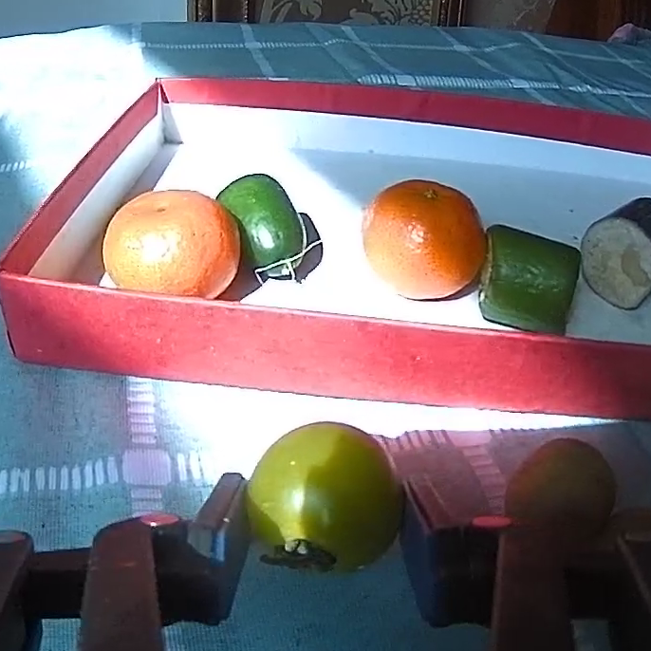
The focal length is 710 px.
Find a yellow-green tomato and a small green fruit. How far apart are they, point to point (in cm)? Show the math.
Yellow-green tomato: pixel (325, 510), depth: about 13.2 cm
Small green fruit: pixel (264, 230), depth: about 24.4 cm
Offset in the image plane: about 7.0 cm
Depth offset = 24.4 - 13.2 = 11.2 cm
Straight-line distance = sqrt(offset in the image plane^2 + depth offset^2) = sqrt(7.0^2 + 11.2^2) = 13.2 cm
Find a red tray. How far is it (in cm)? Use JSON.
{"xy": [442, 362], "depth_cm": 19.5}
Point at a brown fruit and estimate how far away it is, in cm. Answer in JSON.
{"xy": [561, 483], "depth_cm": 15.8}
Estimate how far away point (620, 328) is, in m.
0.248
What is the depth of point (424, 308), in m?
0.249
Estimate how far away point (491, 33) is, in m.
0.620
